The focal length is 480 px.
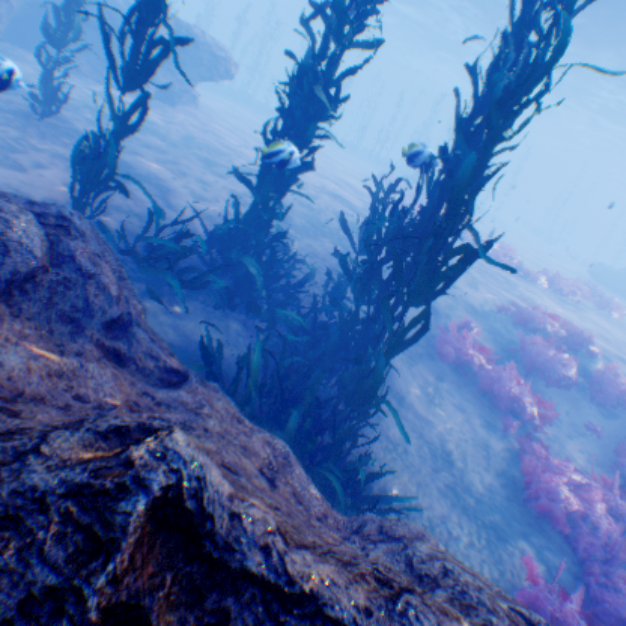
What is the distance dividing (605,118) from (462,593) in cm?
4917

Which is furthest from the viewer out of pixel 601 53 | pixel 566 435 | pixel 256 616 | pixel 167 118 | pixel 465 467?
pixel 601 53

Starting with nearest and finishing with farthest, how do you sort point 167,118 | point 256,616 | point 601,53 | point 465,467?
point 256,616
point 465,467
point 167,118
point 601,53

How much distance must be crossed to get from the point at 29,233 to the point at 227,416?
6.44 ft

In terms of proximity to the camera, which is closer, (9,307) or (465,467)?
(9,307)

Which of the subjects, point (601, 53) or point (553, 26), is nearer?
point (553, 26)

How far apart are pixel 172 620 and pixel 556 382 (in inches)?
411

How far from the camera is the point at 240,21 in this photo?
34.5m

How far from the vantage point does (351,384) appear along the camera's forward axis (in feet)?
20.9

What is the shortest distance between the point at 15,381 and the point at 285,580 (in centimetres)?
180

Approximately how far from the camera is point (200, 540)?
2.05 metres

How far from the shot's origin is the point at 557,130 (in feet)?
184

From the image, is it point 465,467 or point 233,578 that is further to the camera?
point 465,467

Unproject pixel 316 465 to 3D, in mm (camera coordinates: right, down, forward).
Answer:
(88, 1696, 5756)

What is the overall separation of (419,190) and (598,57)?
29655 mm

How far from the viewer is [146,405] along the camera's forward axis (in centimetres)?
352

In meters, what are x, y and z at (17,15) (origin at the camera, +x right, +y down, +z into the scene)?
(-9.06, -9.28, 15.30)

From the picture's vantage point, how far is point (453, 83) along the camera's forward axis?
5989 centimetres

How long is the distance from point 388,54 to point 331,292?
215 feet

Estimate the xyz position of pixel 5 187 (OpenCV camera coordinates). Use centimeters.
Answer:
(-384, -164, 654)

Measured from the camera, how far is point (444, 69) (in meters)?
54.1

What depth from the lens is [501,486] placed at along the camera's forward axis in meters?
7.50

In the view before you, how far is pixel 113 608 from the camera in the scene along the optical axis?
69.7 inches
